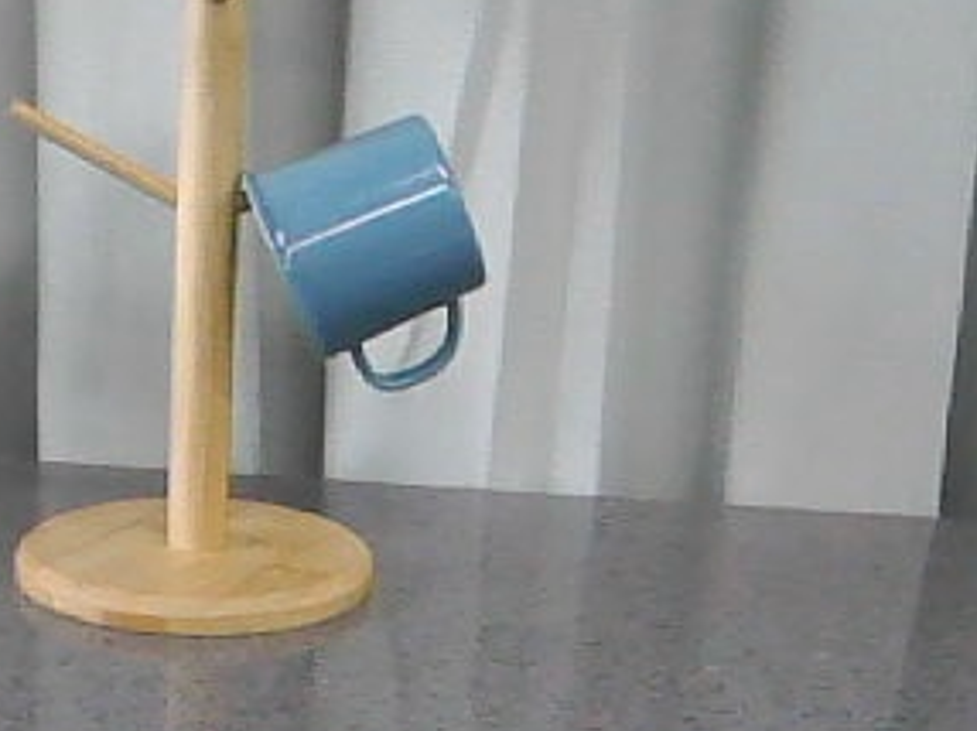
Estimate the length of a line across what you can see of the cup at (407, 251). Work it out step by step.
Actual size ≈ 6.8 cm
Edges: (290, 295), (473, 228)
Apparent size = √((473 - 290)² + (295 - 228)²) = 195 px
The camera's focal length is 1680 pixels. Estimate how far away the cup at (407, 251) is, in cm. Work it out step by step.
Distance = focal length · actual size / apparent size = 1680 · 6.8 / 195 = 58.6 cm
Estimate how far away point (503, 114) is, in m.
0.709
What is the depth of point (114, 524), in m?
0.650
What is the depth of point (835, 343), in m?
0.739
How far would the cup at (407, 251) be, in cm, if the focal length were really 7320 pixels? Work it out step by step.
Distance = focal length · actual size / apparent size = 7320 · 6.8 / 195 = 255.3 cm
